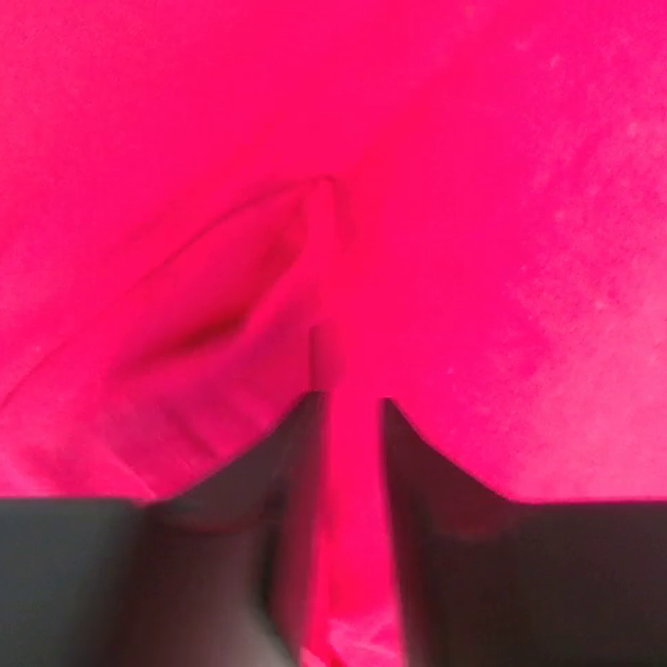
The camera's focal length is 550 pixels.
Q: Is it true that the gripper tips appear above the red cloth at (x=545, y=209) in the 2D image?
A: no
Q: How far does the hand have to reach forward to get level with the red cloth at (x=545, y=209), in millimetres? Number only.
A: 38
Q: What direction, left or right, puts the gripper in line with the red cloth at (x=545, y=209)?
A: right
